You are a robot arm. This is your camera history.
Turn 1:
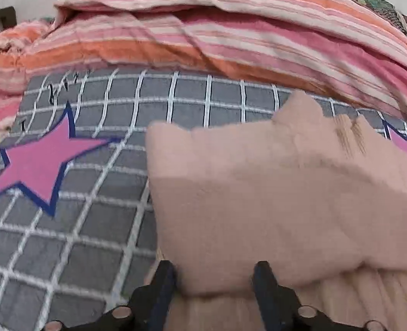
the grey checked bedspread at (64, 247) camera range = 128 millimetres
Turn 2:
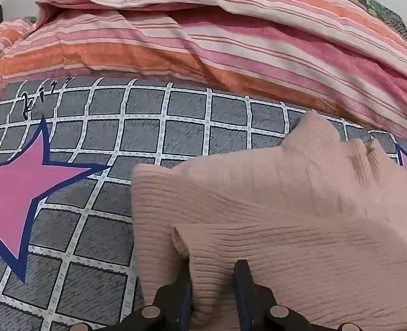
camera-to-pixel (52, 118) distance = 223 millimetres
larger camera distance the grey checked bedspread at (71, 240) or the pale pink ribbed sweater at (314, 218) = the pale pink ribbed sweater
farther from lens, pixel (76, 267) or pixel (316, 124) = pixel (316, 124)
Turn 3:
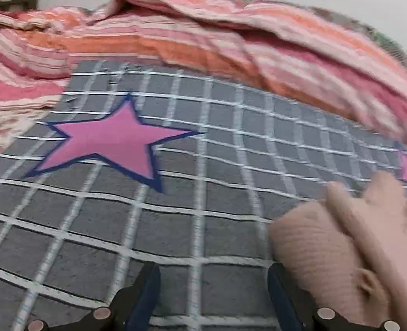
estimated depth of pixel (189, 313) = 90 millimetres
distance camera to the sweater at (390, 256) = 88 millimetres
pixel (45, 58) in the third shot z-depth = 352 millimetres
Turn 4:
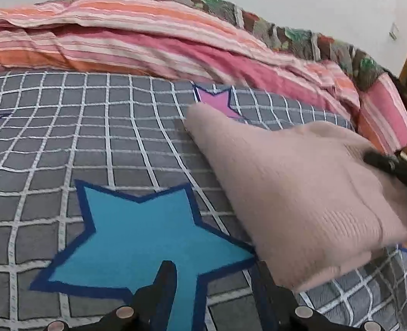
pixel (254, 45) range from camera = 516 millimetres
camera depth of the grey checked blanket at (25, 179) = 175 millimetres
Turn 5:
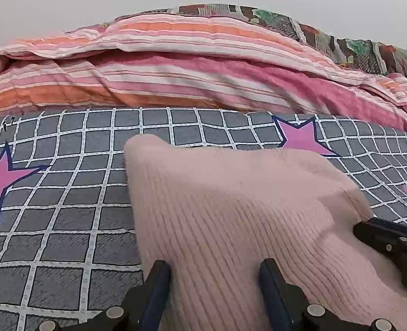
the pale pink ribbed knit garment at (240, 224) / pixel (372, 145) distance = 395 millimetres
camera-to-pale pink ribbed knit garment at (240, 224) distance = 127 millimetres
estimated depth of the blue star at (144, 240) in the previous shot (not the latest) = 157 millimetres
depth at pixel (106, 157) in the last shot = 291 millimetres
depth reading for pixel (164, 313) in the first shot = 81 millimetres
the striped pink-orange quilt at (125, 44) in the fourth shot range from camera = 405 millimetres
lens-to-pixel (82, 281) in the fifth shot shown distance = 124 millimetres
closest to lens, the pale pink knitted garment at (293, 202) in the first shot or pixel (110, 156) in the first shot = the pale pink knitted garment at (293, 202) in the first shot
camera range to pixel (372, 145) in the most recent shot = 370 millimetres
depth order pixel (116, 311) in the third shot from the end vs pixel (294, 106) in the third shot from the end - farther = pixel (294, 106) in the third shot from the end
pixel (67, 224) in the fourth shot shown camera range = 149 millimetres
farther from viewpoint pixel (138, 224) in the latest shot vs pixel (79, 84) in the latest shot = pixel (79, 84) in the latest shot
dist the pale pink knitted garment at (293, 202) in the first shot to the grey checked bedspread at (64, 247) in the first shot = 157 millimetres
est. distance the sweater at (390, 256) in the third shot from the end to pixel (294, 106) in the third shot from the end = 266 millimetres
